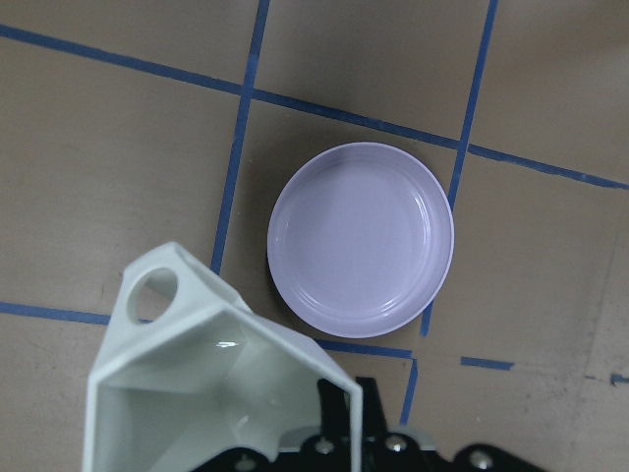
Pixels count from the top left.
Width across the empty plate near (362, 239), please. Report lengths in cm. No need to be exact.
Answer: 20 cm or so.
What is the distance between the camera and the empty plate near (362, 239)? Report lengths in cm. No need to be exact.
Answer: Estimated at 48 cm.
